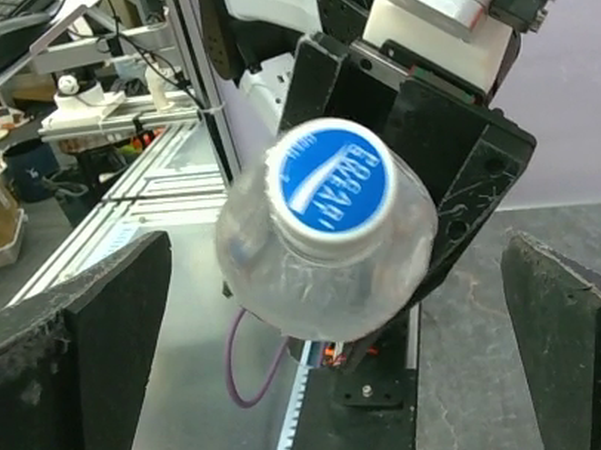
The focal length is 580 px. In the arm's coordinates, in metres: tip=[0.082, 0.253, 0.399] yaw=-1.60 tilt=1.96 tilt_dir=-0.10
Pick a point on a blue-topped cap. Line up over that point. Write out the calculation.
Blue-topped cap: at (332, 170)
Where the gripper would land: (335, 245)
Error right in the image ≈ 0.003 m
Error up in the image ≈ -0.007 m (as if seen from straight overhead; perspective puts the point's pixel above the landing spot)
Image right, in the arm's axes = (cos(yaw), sin(yaw)) = (cos(-1.60), sin(-1.60)) = (-0.029, -1.000)
Image up, in the arm's axes = (-sin(yaw), cos(yaw)) = (1.000, -0.029)
Move = error right * image right + error up * image up = 0.003 * (-0.029, -1.000) + (-0.007) * (1.000, -0.029) = (-0.007, -0.003) m
New position = tip + move = (0.082, 0.253) + (-0.007, -0.003) = (0.075, 0.250) m
Distance to move = sqrt((-0.007)^2 + (-0.003)^2) = 0.008 m
Lined up before moving (within 0.02 m)? 0.008 < 0.02, so yes
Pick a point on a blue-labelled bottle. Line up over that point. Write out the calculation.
Blue-labelled bottle: at (327, 222)
Where the gripper would land: (335, 245)
Error right in the image ≈ 0.000 m
Error up in the image ≈ -0.015 m (as if seen from straight overhead; perspective puts the point's pixel above the landing spot)
Image right, in the arm's axes = (cos(yaw), sin(yaw)) = (cos(-1.60), sin(-1.60)) = (-0.029, -1.000)
Image up, in the arm's axes = (-sin(yaw), cos(yaw)) = (1.000, -0.029)
Move = error right * image right + error up * image up = 0.000 * (-0.029, -1.000) + (-0.015) * (1.000, -0.029) = (-0.015, 0.000) m
New position = tip + move = (0.082, 0.253) + (-0.015, 0.000) = (0.067, 0.253) m
Distance to move = sqrt((-0.015)^2 + 0.000^2) = 0.015 m
Lined up before moving (within 0.02 m)? 0.015 < 0.02, so yes
